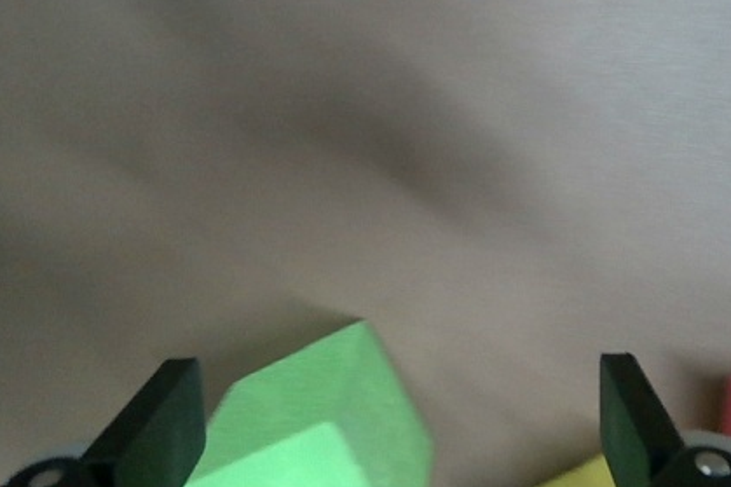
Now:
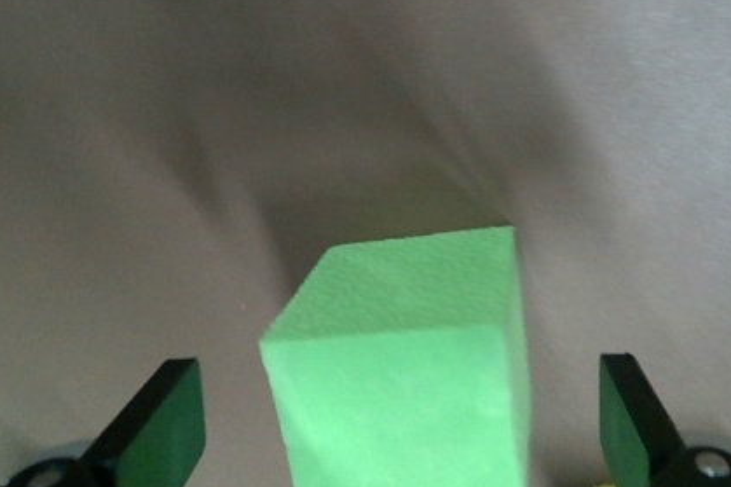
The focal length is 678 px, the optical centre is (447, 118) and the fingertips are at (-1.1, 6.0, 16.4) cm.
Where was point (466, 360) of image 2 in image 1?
[318, 454]
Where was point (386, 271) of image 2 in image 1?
[267, 394]
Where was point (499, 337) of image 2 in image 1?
[335, 429]
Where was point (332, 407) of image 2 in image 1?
out of view
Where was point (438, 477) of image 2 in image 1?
out of view
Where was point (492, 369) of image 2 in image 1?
[339, 453]
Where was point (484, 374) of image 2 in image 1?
[334, 459]
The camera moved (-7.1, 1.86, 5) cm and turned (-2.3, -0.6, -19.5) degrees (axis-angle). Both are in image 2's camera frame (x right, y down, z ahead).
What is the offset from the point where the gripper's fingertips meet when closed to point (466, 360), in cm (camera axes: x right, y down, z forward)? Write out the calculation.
Match in image 1: (318, 454)
Lens distortion: small
With the camera's turn undone = (318, 454) rotated by (2.3, 0.6, 19.5) degrees = (229, 361)
Disparity in x = 229 − 466 = -237 px
Pixels from centre = 229 − 447 = -218 px
Depth = (focal length × move right − pixels from centre × move ahead) / disparity = (678 × (-7.1) − (-218) × 5) / (-237) = (-4813.8 − (-1090)) / (-237) = -3723.8 / (-237) = 15.7 cm
Right of the camera = (x − centre x) × depth / focal length = (466 − 447) × 15.7 / 678 = 0.4 cm
Down from the camera = (y − centre y) × depth / focal length = (360 − 118) × 15.7 / 678 = 5.6 cm
Offset = (right, down, depth) − fingertips = (0.4, 5.6, 15.7) − (-1.1, 6.0, 16.4) = (1.5, -0.4, -0.7) cm
If I closed now, would that point be between the fingertips? yes
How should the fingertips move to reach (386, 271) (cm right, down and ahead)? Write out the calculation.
Match in image 1: (267, 394)
Lens distortion: small
With the camera's turn undone = (267, 394) rotated by (2.3, 0.6, 19.5) degrees = (201, 289)
Disparity in x = 201 − 386 = -185 px
Pixels from centre = 201 − 447 = -246 px
Depth = (focal length × move right − pixels from centre × move ahead) / disparity = (678 × (-7.1) − (-246) × 5) / (-185) = (-4813.8 − (-1230)) / (-185) = -3583.8 / (-185) = 19.4 cm
Right of the camera = (x − centre x) × depth / focal length = (386 − 447) × 19.4 / 678 = -1.7 cm
Down from the camera = (y − centre y) × depth / focal length = (271 − 118) × 19.4 / 678 = 4.4 cm
Offset = (right, down, depth) − fingertips = (-1.7, 4.4, 19.4) − (-1.1, 6.0, 16.4) = (-0.6, -1.6, 3.0) cm
If I closed now, would that point be between the fingertips? no
